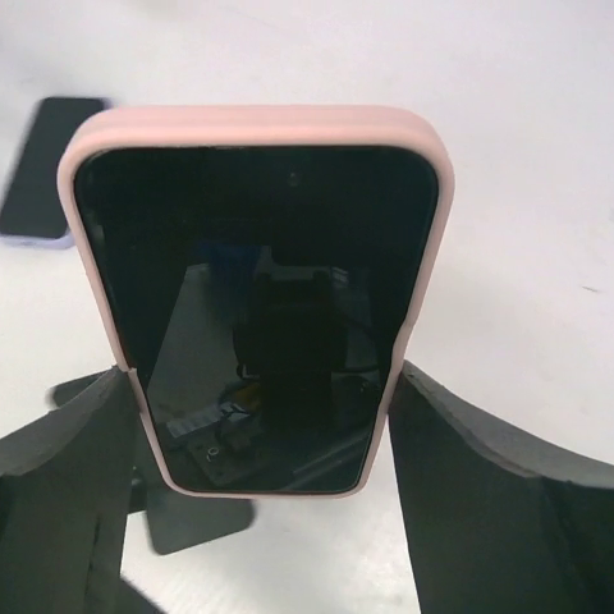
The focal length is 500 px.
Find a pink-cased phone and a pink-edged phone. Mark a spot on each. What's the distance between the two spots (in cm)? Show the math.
Pink-cased phone: pixel (149, 127), depth ≈ 8.7 cm
Pink-edged phone: pixel (257, 242), depth ≈ 10.4 cm
Offset in the image plane ≈ 2.6 cm
Depth offset = 10.4 - 8.7 = 1.7 cm
Distance = √(offset in the image plane² + depth offset²) = √(2.6² + 1.7²) = 3.1 cm
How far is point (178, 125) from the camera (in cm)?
8.7
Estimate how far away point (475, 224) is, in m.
0.383
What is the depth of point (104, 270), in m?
0.107
